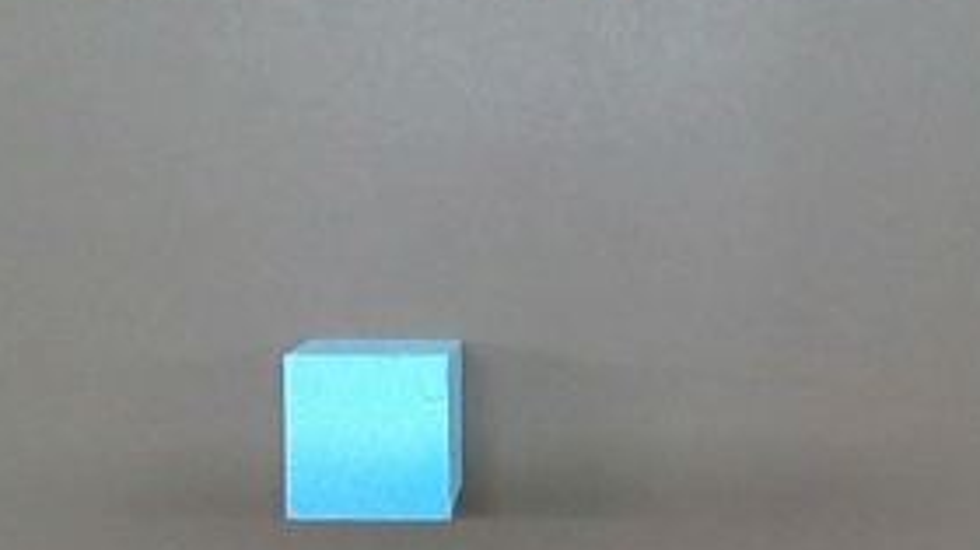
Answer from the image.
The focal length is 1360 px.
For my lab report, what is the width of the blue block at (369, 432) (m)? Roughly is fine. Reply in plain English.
For the blue block at (369, 432), the width is 0.06 m.
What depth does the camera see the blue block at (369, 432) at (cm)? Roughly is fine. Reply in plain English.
Measured from the camera, the blue block at (369, 432) is 48 cm away.
